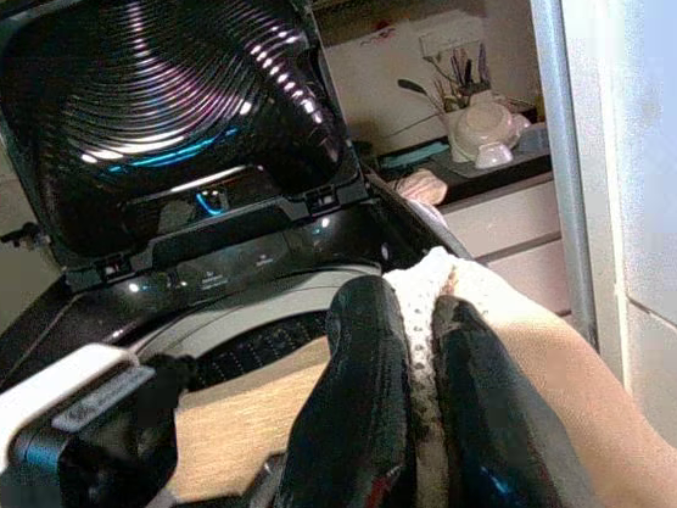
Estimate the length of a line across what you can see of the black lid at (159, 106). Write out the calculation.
Actual size ≈ 46.6 cm
Edges: (9, 153), (319, 57)
Apparent size = √((319 − 9)² + (153 − 57)²) = 325 px
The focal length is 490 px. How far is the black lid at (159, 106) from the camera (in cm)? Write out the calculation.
Depth = focal length × actual size ÷ apparent size = 490 × 46.6 ÷ 325 = 70.3 cm
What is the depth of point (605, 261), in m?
0.36
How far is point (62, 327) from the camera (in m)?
0.74
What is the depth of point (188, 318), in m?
0.86
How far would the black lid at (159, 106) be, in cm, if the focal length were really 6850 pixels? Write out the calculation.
Depth = focal length × actual size ÷ apparent size = 6850 × 46.6 ÷ 325 = 982.2 cm
